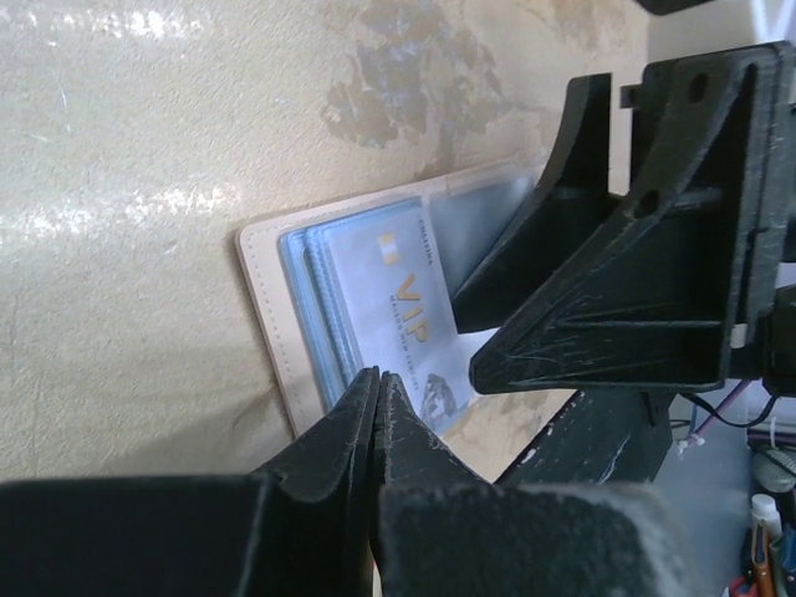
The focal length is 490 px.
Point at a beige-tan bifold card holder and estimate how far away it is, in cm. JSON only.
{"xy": [355, 279], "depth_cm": 16.5}
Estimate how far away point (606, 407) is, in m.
0.338
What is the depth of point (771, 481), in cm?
65.7
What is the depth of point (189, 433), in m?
0.137
